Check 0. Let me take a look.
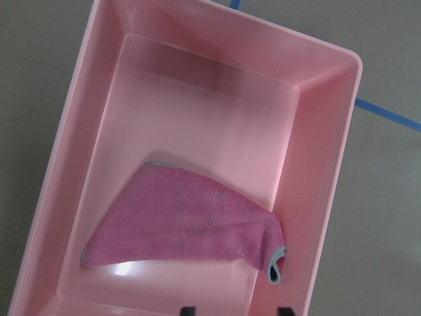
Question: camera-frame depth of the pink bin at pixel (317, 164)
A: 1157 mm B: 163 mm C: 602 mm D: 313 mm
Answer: D

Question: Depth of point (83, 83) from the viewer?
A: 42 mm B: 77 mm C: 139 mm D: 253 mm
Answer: D

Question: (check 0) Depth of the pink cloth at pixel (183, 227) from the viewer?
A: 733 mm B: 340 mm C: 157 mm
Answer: B

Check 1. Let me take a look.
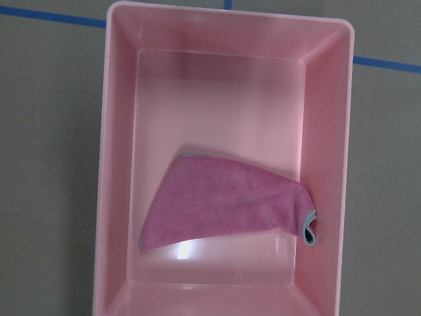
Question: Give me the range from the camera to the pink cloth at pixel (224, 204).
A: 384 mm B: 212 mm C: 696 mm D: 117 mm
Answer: A

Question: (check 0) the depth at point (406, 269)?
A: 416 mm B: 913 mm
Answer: A

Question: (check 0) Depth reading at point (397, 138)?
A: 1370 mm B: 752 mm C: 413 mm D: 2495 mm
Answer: C

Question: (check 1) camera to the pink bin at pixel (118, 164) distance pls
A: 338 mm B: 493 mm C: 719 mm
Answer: A

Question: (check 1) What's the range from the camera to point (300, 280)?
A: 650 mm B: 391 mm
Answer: B

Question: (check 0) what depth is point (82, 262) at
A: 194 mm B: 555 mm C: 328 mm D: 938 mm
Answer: C

